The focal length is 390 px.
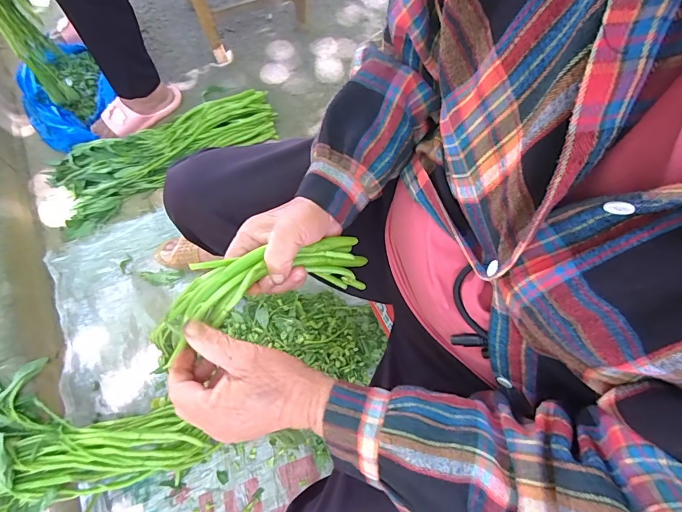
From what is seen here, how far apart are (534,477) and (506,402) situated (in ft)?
0.199

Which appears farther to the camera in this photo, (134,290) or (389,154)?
(134,290)

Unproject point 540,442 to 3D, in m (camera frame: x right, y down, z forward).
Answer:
(0.130, 0.121, 0.254)

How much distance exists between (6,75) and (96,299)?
0.756m

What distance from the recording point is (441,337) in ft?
1.177

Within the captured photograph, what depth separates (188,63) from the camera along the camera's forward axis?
111.3cm

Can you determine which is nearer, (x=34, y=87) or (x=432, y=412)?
(x=432, y=412)

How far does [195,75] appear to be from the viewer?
1.093 m

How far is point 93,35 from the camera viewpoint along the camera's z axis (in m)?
0.791

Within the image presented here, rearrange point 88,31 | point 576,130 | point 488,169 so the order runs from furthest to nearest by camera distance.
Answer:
point 88,31 > point 488,169 > point 576,130

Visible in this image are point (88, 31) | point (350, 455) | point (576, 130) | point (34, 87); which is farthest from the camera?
point (34, 87)

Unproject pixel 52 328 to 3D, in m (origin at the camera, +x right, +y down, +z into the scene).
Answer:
(-0.609, 0.153, 0.828)

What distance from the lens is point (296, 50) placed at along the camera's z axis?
1130mm

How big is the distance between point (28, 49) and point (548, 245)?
1131 mm

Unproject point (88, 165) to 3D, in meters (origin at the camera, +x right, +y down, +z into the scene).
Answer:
(-0.610, -0.219, 0.948)

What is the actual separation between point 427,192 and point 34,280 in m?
0.909

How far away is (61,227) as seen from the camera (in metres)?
0.934

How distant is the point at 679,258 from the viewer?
0.173 m

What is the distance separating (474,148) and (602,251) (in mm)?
105

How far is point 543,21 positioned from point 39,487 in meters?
0.873

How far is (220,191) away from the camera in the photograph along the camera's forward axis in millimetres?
443

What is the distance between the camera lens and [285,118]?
1.033 metres

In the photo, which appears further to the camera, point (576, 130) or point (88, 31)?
point (88, 31)
